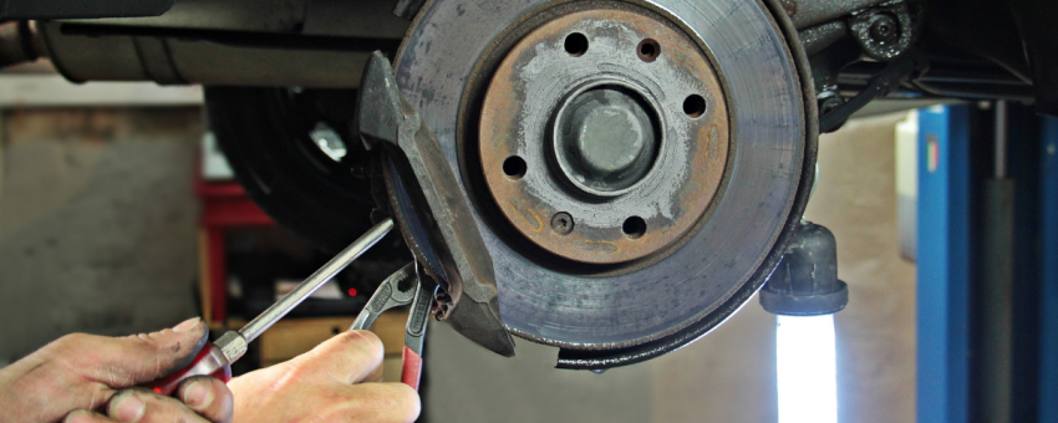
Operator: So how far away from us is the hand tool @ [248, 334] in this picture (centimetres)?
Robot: Approx. 51.3 centimetres.
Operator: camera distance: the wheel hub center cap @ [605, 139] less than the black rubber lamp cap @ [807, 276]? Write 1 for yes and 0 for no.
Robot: 1
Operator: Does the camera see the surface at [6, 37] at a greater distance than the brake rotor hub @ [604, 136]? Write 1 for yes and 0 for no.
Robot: 1
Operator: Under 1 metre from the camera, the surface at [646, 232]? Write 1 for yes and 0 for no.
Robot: 1
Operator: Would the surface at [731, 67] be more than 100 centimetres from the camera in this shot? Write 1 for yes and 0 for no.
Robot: 0
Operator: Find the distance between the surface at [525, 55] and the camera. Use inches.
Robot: Approx. 20.2 inches.
